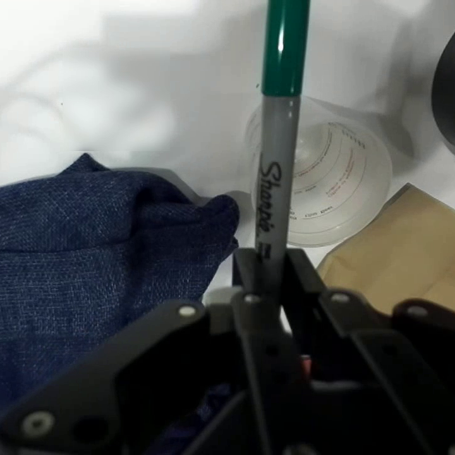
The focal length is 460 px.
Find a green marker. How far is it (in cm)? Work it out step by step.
Pixel: (277, 153)
Endpoints: (262, 145), (294, 148)
Size in the image = sqrt((294 - 262)^2 + (148 - 145)^2) = 32 px
Physical size: about 1.0 cm
Depth = focal length * physical size / size in the image = 460 * 1.0 / 32 = 14.4 cm
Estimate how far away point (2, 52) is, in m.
0.353
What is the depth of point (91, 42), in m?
0.352
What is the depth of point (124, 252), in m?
0.385
